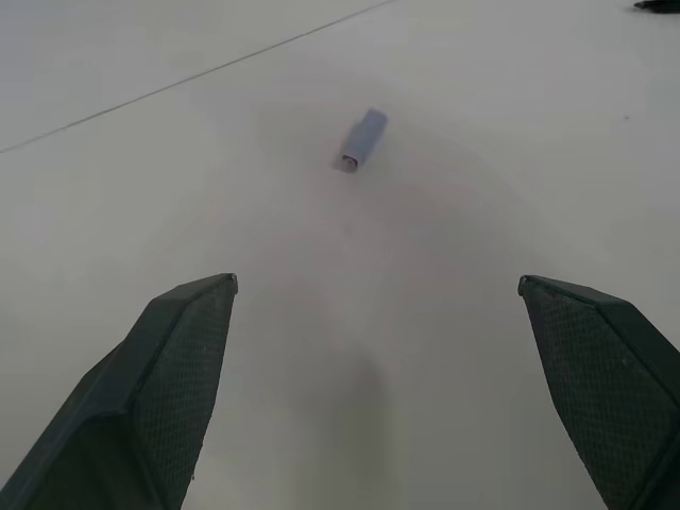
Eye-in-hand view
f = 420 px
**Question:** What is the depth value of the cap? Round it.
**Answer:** 19 centimetres

